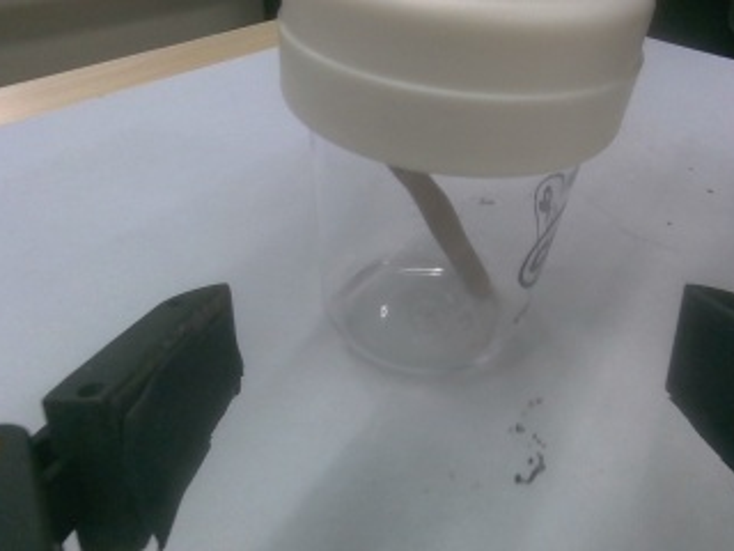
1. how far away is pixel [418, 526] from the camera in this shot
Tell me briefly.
The camera's distance to pixel [418, 526] comes out to 13.0 cm.
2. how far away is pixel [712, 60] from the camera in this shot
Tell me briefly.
The camera's distance to pixel [712, 60] comes out to 40.7 cm.
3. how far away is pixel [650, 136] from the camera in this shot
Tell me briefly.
The camera's distance to pixel [650, 136] comes out to 29.9 cm.
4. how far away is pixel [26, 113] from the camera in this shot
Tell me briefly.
The camera's distance to pixel [26, 113] comes out to 32.8 cm.
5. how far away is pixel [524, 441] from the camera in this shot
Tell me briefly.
The camera's distance to pixel [524, 441] comes out to 14.9 cm.
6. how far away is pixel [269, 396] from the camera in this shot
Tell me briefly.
The camera's distance to pixel [269, 396] comes out to 15.8 cm.
